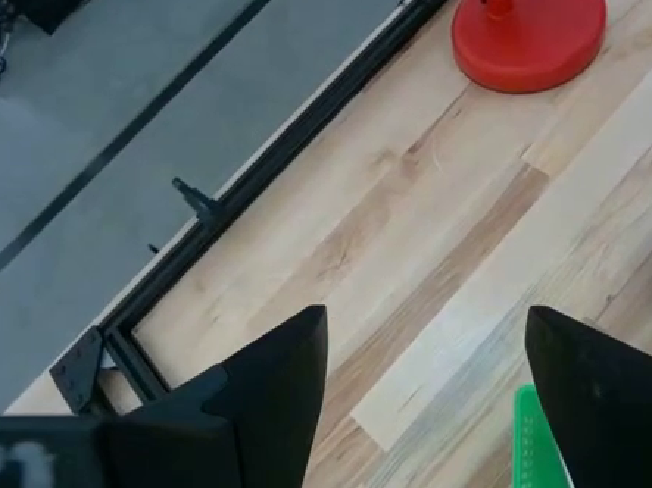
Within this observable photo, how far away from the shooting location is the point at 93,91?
2007 mm

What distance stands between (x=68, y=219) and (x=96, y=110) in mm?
459

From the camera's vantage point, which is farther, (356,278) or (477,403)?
(356,278)

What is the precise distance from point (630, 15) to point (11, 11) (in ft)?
8.791

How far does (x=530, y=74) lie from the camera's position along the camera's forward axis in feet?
1.366

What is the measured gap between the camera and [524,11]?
0.435 meters

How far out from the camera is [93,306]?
5.308 ft

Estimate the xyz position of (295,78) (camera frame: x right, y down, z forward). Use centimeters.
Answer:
(-10.1, -57.1, 167.2)

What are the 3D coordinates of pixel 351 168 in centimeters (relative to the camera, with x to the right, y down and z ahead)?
(2.6, -7.5, 47.6)

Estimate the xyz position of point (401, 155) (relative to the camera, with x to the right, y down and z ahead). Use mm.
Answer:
(74, -87, 460)

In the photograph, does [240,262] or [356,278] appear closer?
[356,278]

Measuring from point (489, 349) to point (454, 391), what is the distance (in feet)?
0.145

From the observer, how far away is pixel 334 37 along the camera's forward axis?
1677mm

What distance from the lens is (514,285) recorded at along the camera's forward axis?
0.378 meters

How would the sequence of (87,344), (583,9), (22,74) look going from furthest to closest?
(22,74)
(87,344)
(583,9)

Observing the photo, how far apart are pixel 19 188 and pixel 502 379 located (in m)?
2.061

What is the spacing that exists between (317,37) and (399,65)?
52.35 inches

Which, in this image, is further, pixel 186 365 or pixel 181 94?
pixel 181 94

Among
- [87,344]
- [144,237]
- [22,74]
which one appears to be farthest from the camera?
[22,74]

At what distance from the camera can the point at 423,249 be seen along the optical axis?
418 mm

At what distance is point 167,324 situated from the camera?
1.598 ft

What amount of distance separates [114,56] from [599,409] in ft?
7.567

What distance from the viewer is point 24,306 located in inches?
67.71
